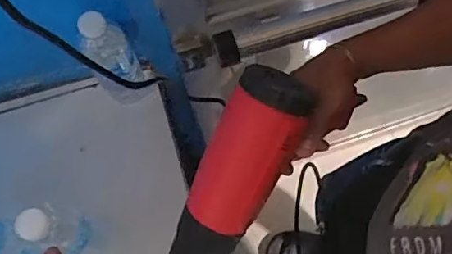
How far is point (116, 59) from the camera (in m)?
0.679
